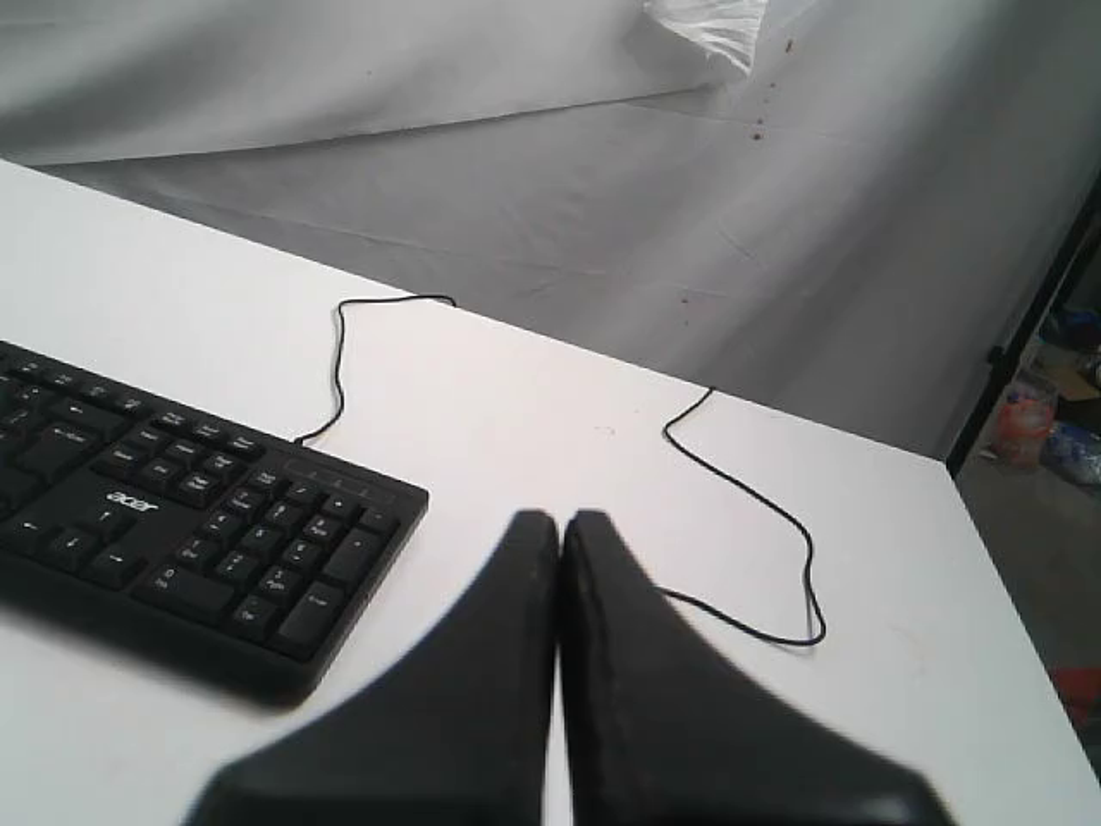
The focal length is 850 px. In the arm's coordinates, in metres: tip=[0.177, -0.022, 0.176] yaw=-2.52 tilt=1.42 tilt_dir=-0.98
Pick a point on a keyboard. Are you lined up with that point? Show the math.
Keyboard: pixel (219, 549)
Where the gripper would land if lowered straight down: below the image
Offset right in the image ≈ -0.096 m
Offset up in the image ≈ 0.193 m
Image right, in the arm's axes = (cos(yaw), sin(yaw)) = (cos(-2.52), sin(-2.52)) = (-0.813, -0.582)
Image up, in the arm's axes = (-sin(yaw), cos(yaw)) = (0.582, -0.813)
Move = offset right × image right + offset up × image up = -0.096 × (-0.813, -0.582) + 0.193 × (0.582, -0.813) = (0.190, -0.101) m
Goal = tip + move = (0.177, -0.022) + (0.190, -0.101) = (0.367, -0.123) m
Distance to move = √(0.190² + (-0.101)²) = 0.215 m
Lined up (within 0.02 m)? 0.215 ≥ 0.02, so no
